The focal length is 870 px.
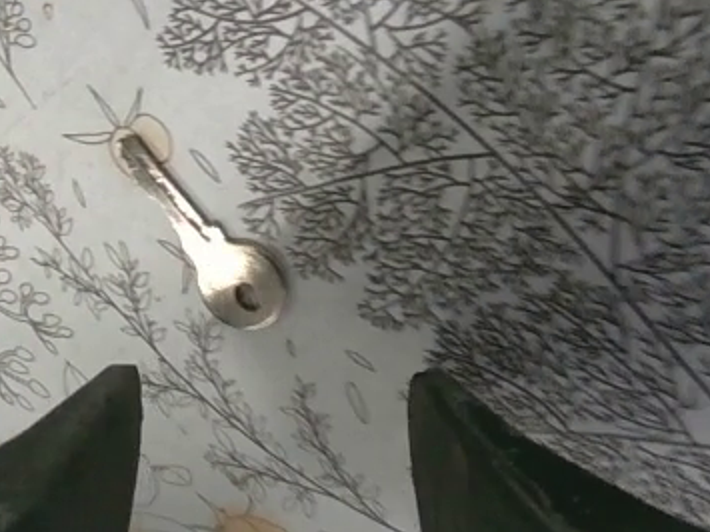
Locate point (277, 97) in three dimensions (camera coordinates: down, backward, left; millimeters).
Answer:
(-28, -143, 13)

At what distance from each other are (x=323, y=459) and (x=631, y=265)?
7.5cm

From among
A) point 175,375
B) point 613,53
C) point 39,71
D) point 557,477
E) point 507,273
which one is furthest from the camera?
point 175,375

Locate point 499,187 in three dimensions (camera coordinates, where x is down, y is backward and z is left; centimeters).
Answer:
(-1.2, -13.5, -2.2)

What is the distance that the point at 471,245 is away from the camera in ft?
0.463

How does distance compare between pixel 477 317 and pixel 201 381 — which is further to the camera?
pixel 201 381

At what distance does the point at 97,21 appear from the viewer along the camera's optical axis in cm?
15.1

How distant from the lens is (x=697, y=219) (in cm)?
12.6

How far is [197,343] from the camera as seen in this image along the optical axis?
175 mm

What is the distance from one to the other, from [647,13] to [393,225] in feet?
0.165

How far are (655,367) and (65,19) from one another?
0.384 feet

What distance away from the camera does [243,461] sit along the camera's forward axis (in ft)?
0.607

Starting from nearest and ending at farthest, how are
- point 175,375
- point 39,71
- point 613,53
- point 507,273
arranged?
point 613,53 → point 507,273 → point 39,71 → point 175,375

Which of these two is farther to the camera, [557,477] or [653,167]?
[653,167]

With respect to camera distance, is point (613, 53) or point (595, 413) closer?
point (613, 53)

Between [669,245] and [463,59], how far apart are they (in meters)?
0.040

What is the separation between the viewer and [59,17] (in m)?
0.154

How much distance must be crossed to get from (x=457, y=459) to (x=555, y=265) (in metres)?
0.043

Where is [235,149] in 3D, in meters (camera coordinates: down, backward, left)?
(-0.020, -0.151, 0.021)

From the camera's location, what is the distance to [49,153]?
16.9cm

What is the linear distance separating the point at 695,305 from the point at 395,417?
58mm

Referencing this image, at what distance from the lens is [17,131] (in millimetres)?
170

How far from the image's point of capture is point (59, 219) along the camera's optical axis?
6.92 inches
